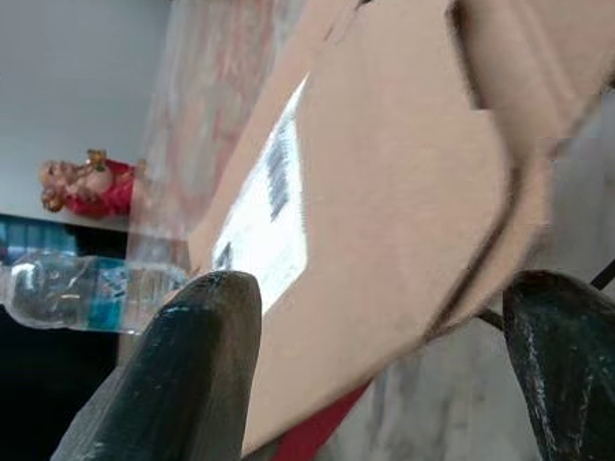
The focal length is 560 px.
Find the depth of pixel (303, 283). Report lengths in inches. 6.4 inches.
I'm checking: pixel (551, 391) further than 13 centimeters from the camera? Nope.
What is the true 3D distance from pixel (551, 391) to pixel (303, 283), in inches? 3.6 inches.
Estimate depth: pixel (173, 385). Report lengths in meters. 0.062 meters.
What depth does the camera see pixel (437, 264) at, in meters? 0.091 meters.
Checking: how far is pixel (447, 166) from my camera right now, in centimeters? 9.6 centimeters.
